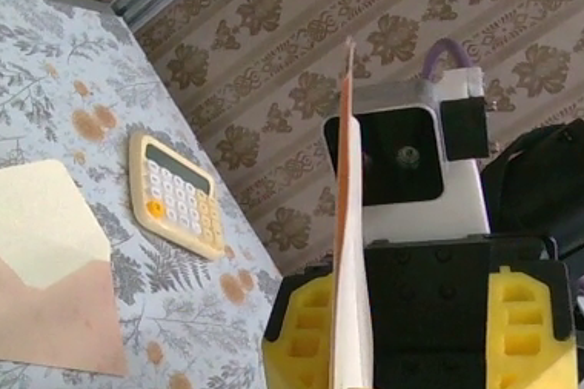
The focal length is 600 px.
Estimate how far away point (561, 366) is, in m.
0.169
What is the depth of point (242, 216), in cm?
81.9
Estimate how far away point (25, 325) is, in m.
0.428
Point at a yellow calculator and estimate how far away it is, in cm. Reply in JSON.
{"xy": [179, 197], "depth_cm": 65.6}
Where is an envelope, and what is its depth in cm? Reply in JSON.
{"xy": [13, 286], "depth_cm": 43.6}
